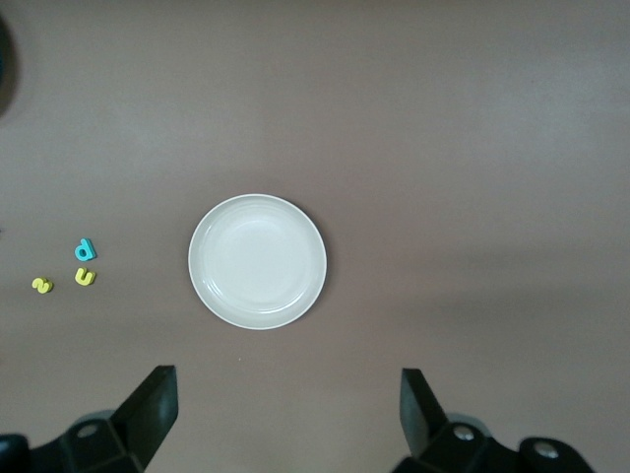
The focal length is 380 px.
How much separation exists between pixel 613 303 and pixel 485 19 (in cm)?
44.9

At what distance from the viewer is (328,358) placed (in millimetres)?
589

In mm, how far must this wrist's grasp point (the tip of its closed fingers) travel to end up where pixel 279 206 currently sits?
395

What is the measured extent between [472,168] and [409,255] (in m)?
0.154

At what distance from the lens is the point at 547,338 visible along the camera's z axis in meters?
0.572

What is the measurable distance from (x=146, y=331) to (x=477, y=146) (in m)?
0.568

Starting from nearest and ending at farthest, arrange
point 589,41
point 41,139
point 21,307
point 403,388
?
point 403,388 < point 589,41 < point 41,139 < point 21,307

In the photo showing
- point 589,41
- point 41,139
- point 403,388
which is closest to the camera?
point 403,388

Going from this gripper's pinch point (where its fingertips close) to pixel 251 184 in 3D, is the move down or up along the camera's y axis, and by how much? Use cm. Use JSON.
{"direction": "up", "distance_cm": 13.7}

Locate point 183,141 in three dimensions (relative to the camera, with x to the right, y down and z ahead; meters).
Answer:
(-0.192, -0.139, 0.545)

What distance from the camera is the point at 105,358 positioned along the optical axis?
0.602 m

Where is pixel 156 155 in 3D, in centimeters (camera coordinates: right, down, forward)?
(-23.4, -12.0, 55.0)

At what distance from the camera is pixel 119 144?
0.549 m

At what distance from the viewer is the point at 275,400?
60.4 cm

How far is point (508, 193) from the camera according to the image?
0.542 meters

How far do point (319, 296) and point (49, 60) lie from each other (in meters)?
0.511

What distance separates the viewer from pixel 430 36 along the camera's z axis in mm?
514

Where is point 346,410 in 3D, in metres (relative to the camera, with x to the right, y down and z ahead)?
(0.047, 0.273, 0.602)

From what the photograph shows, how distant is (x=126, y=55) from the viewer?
1.737 ft

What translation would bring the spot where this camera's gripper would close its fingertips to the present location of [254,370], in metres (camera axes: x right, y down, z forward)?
(-0.088, 0.147, 0.433)

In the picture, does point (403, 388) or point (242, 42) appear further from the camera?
point (242, 42)

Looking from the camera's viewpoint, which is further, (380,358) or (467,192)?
(380,358)

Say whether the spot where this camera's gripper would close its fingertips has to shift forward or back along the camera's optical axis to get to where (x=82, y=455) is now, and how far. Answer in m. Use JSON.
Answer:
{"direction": "back", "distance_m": 0.068}

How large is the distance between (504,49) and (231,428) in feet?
2.280

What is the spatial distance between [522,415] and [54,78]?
33.87 inches

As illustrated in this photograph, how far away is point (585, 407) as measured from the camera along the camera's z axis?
0.585m

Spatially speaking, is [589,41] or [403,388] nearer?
[403,388]
